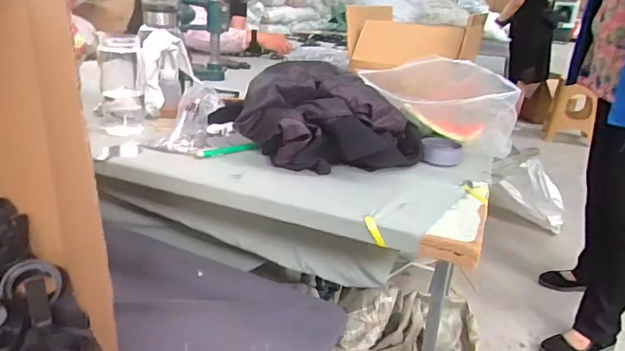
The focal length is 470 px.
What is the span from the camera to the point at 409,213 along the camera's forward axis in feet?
1.886

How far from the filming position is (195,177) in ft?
2.114

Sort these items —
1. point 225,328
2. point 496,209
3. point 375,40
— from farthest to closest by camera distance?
point 496,209
point 375,40
point 225,328

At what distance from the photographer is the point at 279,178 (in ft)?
2.123

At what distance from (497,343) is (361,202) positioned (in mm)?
996

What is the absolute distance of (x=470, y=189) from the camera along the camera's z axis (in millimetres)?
650

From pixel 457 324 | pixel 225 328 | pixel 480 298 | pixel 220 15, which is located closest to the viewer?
pixel 225 328

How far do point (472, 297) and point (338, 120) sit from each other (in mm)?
1138

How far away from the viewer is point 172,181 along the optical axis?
0.637m

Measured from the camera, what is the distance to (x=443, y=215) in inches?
22.81

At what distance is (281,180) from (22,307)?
1.206 feet

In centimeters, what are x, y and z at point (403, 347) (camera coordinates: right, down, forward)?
(15.9, 29.9, 80.9)

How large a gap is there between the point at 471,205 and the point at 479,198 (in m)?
0.034

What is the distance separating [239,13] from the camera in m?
1.884

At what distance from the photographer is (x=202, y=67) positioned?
1275 millimetres

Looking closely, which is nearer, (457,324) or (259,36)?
(457,324)

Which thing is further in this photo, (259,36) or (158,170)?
(259,36)

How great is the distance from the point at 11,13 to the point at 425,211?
1.830ft

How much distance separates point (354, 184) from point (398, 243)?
139 millimetres

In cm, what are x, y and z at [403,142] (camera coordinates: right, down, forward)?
(15.1, -5.4, 76.8)

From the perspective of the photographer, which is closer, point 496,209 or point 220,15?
point 220,15

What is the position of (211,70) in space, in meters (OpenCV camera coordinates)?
(-0.276, -0.289, 1.272)

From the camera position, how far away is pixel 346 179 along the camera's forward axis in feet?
2.183
